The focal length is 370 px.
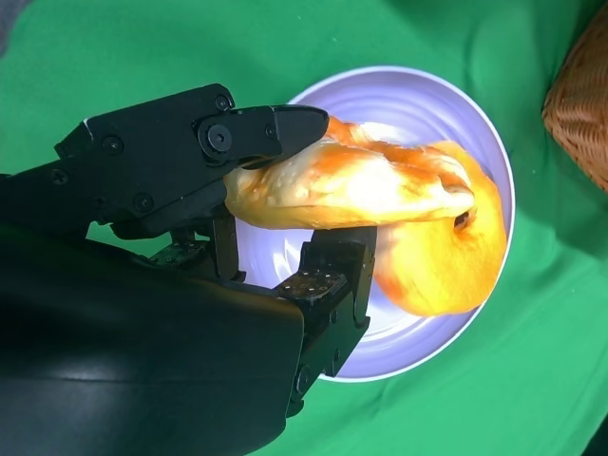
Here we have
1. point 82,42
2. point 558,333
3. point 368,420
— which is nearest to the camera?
point 82,42

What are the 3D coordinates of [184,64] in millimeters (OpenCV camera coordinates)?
(-63, -83, 187)

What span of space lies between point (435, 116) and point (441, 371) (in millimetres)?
186

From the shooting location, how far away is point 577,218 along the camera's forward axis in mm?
287

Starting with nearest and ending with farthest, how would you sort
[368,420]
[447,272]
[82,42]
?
1. [82,42]
2. [447,272]
3. [368,420]

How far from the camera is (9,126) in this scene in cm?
16.5

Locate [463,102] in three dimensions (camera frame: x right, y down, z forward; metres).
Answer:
(0.093, -0.075, 0.220)

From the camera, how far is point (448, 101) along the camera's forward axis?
220 mm

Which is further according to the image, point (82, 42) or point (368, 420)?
point (368, 420)

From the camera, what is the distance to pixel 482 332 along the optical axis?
28.1cm

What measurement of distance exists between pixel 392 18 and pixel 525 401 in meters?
0.318

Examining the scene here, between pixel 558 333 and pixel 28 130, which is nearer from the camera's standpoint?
pixel 28 130

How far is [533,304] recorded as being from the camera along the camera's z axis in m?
0.292

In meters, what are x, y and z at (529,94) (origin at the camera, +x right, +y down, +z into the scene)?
(0.155, -0.093, 0.256)

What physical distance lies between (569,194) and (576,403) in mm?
197

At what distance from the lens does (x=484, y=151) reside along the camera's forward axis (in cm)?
23.6

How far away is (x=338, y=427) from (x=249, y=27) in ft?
0.855

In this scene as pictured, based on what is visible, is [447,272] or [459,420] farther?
[459,420]

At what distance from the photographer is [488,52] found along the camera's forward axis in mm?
242

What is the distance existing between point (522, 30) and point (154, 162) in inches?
10.65

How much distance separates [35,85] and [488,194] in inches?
9.57

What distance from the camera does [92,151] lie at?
6.6 cm

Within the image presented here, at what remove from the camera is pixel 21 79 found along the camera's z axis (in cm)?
16.2
